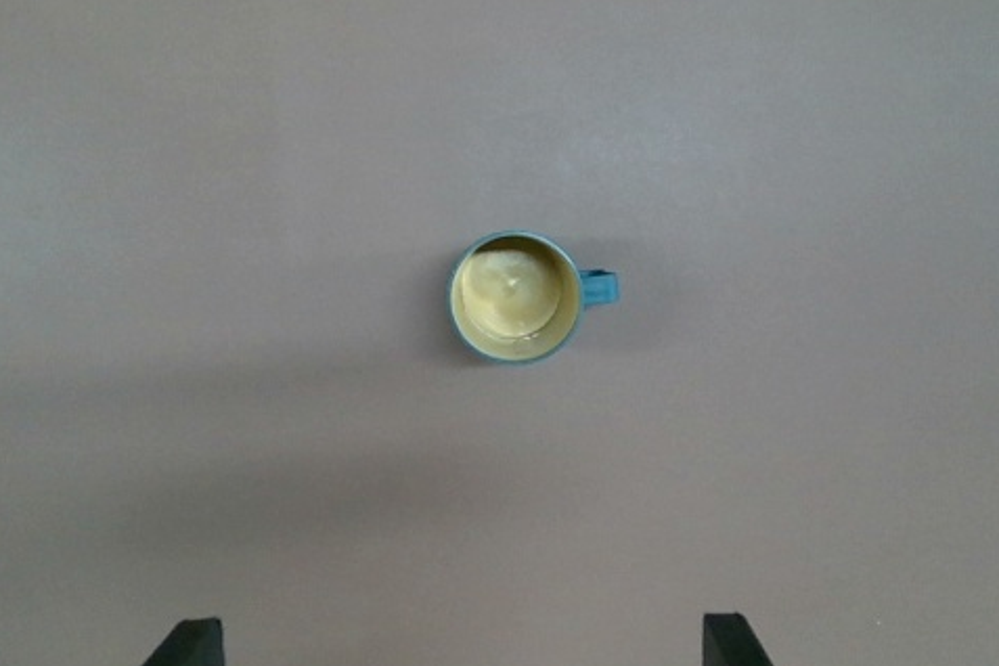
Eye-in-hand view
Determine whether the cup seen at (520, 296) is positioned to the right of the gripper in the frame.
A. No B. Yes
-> B.
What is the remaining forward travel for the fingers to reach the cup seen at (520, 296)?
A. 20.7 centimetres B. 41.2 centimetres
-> B.
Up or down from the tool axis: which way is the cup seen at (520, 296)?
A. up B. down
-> A.
